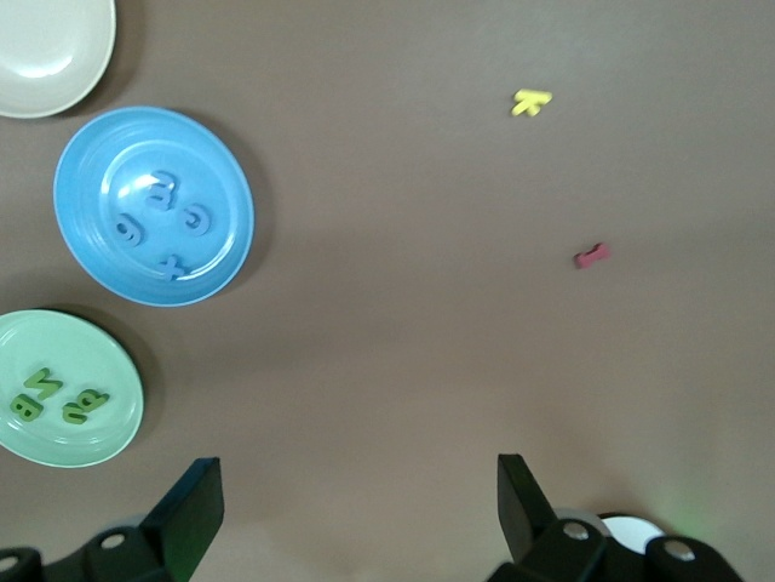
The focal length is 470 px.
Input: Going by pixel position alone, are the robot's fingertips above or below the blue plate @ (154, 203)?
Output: Below.
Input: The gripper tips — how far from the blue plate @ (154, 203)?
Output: 42.7cm.
